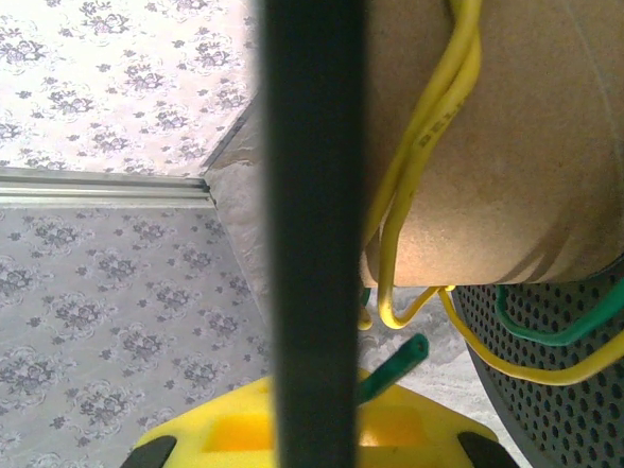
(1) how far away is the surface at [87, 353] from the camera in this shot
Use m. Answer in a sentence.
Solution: That's 0.488m.
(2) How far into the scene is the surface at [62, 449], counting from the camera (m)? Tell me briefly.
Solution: Estimated at 0.422m.
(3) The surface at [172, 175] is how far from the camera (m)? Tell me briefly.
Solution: 0.684m, roughly.
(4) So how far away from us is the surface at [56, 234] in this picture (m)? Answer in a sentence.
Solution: The camera is 0.543m from the surface at [56, 234].
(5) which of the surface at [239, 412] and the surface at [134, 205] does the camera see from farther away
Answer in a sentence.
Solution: The surface at [134, 205] is the more distant one.
